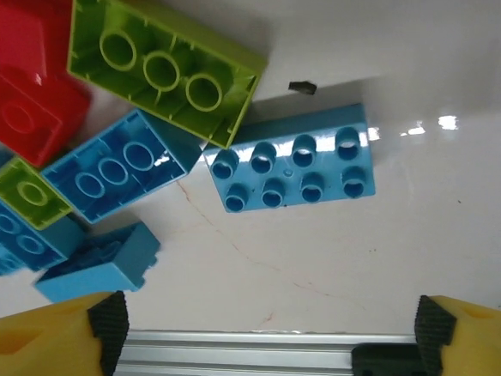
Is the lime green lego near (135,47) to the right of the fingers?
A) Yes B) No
B)
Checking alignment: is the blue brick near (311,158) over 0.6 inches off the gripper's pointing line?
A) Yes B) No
A)
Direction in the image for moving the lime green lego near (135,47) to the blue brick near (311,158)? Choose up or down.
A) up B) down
B)
